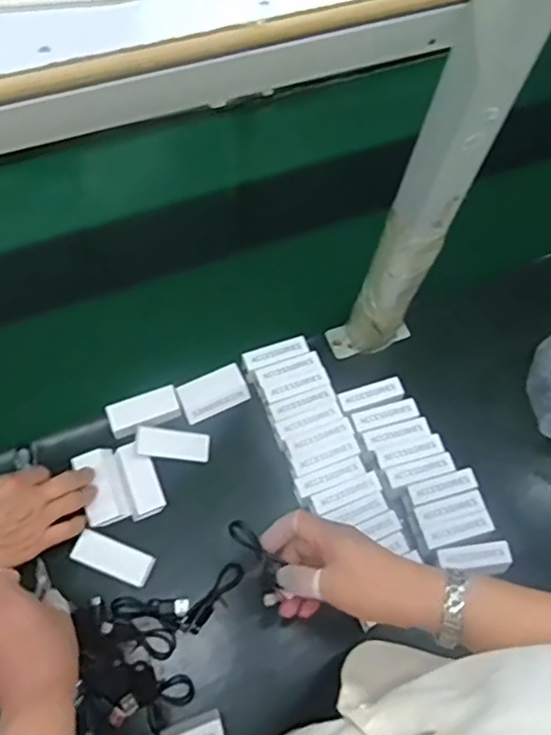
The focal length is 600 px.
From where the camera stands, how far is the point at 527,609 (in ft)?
1.39

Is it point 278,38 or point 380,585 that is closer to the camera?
point 278,38

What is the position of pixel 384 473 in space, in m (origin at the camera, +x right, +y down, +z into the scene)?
(0.117, 0.113, 0.659)

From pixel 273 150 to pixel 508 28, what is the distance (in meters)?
0.64

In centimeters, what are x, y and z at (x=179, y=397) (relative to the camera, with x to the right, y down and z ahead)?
(-10.8, 3.3, 68.5)

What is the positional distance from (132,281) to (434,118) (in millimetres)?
634

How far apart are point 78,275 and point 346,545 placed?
64.4 cm

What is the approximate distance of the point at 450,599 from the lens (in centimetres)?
42.4

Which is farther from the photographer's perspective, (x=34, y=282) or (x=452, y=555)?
(x=34, y=282)

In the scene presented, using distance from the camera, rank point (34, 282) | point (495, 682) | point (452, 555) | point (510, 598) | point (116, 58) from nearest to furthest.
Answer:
point (116, 58) < point (495, 682) < point (510, 598) < point (452, 555) < point (34, 282)

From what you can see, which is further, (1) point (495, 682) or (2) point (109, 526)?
(2) point (109, 526)

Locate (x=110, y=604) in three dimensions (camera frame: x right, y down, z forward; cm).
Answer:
(-16.1, 22.9, 61.0)

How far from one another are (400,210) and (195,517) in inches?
14.86

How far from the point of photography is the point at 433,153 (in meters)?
0.46

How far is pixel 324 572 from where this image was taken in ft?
1.52

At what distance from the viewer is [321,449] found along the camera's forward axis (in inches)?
26.06

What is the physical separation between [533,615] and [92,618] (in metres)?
0.40

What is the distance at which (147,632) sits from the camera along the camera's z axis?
60.7cm

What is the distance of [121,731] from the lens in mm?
573

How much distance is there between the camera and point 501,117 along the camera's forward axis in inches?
15.86

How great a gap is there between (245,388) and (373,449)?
0.16 metres

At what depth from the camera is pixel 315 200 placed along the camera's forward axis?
3.217ft

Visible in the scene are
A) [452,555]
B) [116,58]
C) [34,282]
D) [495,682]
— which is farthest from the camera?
[34,282]
